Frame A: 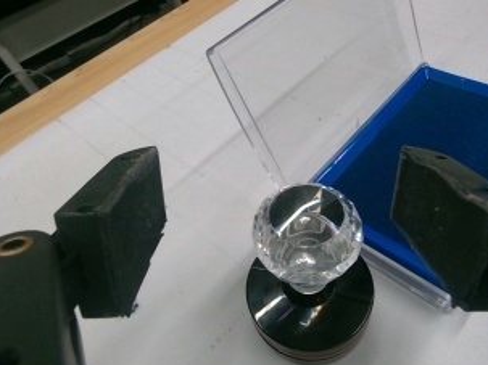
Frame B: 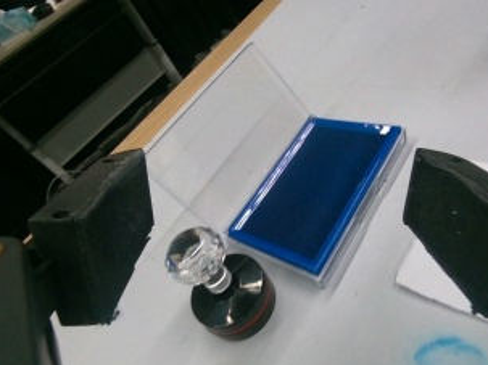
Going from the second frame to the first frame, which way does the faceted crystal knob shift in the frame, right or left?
right
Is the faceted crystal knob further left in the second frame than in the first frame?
yes
